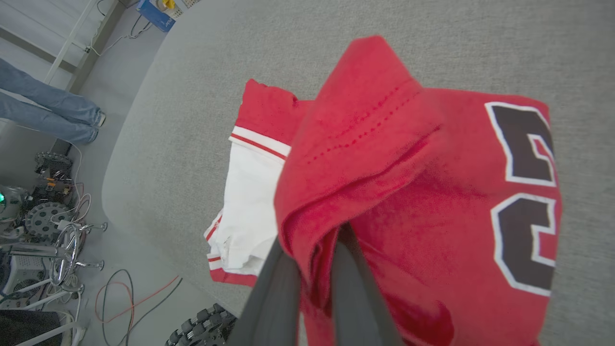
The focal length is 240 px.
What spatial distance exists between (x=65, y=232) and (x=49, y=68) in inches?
49.92

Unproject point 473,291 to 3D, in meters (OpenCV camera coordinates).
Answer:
(0.088, 0.063, 0.120)

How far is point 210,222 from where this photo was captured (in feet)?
0.85

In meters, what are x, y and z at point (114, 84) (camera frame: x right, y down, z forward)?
(-1.300, -0.590, 1.558)

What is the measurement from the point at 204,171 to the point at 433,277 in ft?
0.83

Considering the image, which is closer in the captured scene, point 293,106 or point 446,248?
point 446,248

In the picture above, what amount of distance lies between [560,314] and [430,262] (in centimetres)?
7.1

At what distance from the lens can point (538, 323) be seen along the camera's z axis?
11.2 cm

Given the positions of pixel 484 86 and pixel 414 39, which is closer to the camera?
pixel 484 86

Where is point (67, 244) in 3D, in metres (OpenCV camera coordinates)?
(-1.240, 0.381, 1.170)

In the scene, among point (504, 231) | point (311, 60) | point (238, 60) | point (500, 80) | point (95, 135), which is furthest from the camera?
point (95, 135)

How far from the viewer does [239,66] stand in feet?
1.00

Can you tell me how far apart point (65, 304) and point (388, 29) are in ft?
5.86

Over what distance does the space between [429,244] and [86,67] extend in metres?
2.56

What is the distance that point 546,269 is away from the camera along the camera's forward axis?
11.7 cm

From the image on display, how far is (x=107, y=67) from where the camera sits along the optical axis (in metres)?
1.69

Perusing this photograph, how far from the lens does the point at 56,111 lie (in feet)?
4.35

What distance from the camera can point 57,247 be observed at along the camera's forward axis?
114.2 centimetres

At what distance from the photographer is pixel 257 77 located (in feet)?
0.92

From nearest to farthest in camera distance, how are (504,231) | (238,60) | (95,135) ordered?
(504,231) < (238,60) < (95,135)

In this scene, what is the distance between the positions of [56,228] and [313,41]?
1.75 meters

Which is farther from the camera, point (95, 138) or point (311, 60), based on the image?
point (95, 138)

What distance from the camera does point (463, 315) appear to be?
0.12 metres
